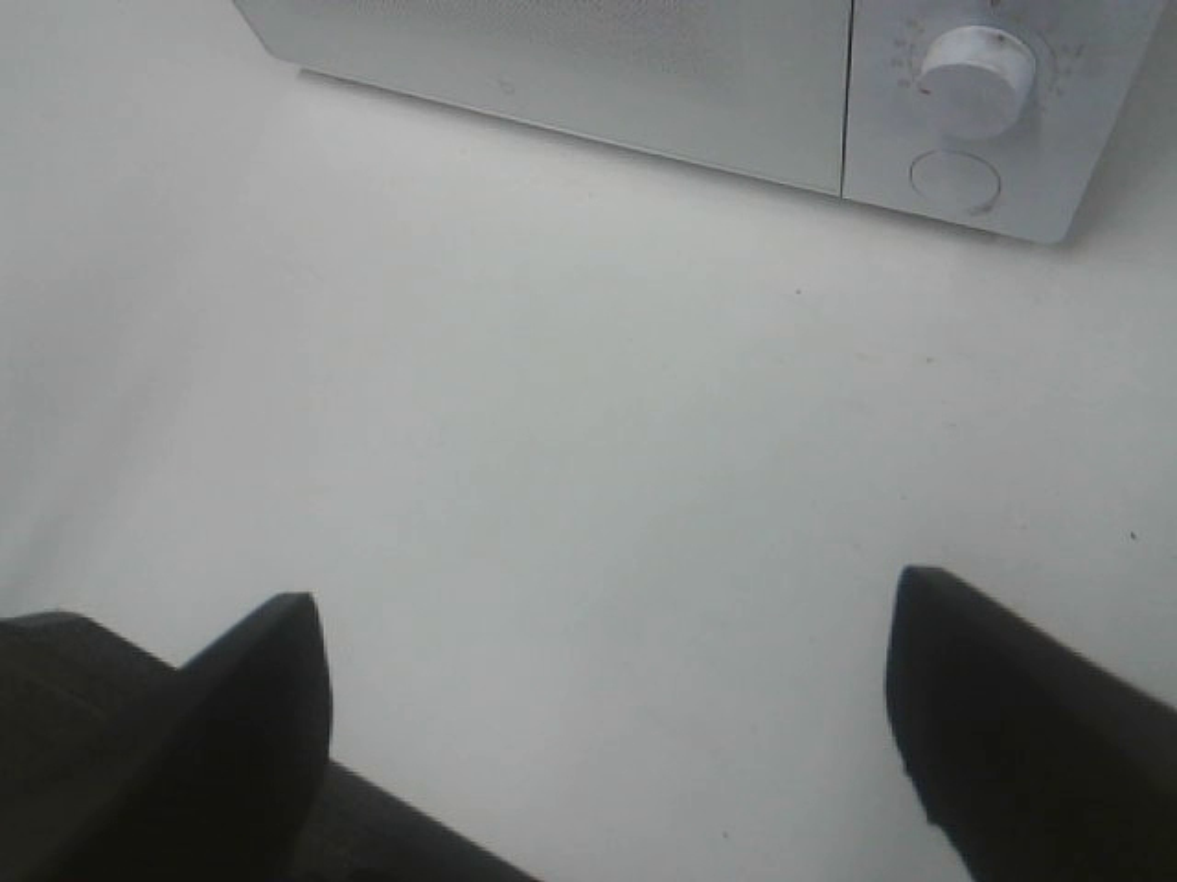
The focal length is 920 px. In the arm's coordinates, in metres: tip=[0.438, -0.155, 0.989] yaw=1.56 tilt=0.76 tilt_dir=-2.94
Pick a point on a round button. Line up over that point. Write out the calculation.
Round button: at (959, 182)
Where the gripper would land: (700, 725)
Offset right in the image ≈ 0.113 m
Offset up in the image ≈ 0.201 m
Image right, in the arm's axes = (cos(yaw), sin(yaw)) = (cos(1.56), sin(1.56)) = (0.011, 1.000)
Image up, in the arm's axes = (-sin(yaw), cos(yaw)) = (-1.000, 0.011)
Move = offset right × image right + offset up × image up = 0.113 × (0.011, 1.000) + 0.201 × (-1.000, 0.011) = (-0.200, 0.115) m
New position = tip + move = (0.438, -0.155) + (-0.200, 0.115) = (0.238, -0.040) m
Distance to move = √((-0.200)² + 0.115²) = 0.231 m
Lined up already (within 0.02 m)? 0.231 ≥ 0.02, so no
